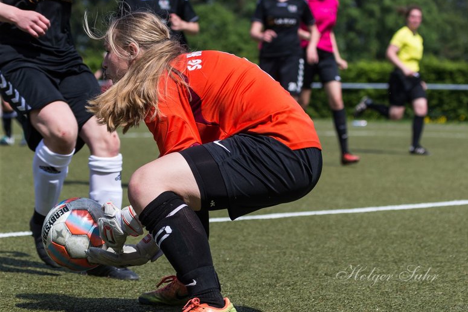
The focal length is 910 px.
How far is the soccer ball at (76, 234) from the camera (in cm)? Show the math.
Opposite edges: (73, 198), (73, 270)
Actual size ~ 32.4 cm
Apparent size = 270 - 198 = 72 px
Distance = focal length * actual size / apparent size = 910 * 32.4 / 72 = 409.5 cm
